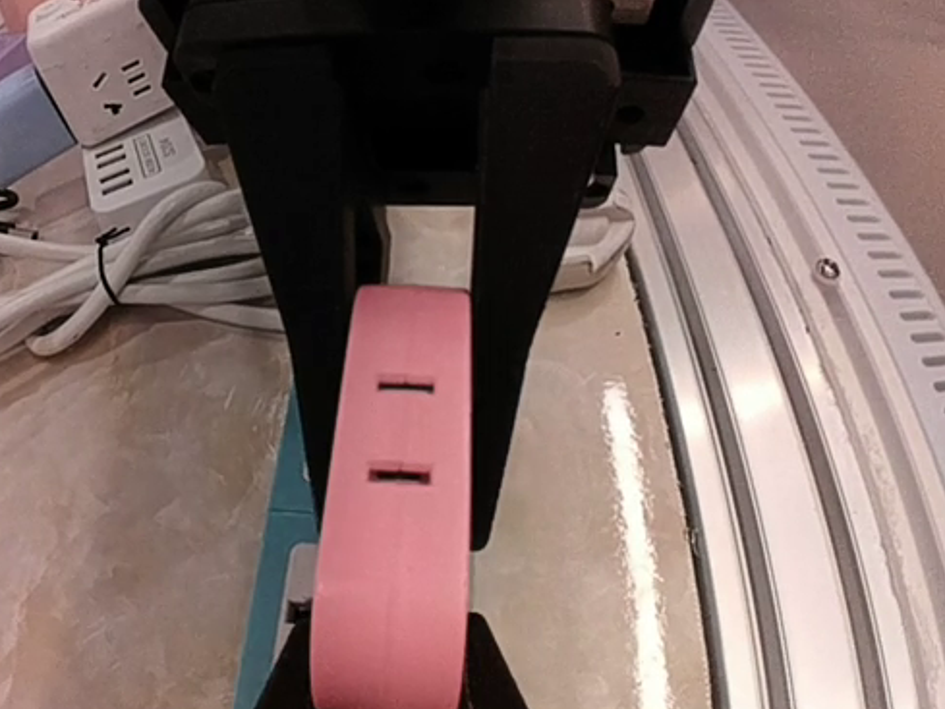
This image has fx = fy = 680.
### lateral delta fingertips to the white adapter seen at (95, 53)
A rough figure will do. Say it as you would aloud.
Left: one hundred twelve millimetres

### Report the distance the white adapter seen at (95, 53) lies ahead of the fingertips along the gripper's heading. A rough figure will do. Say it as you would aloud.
Two hundred three millimetres

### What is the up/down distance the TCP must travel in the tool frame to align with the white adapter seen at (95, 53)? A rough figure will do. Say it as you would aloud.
Up: seventy millimetres

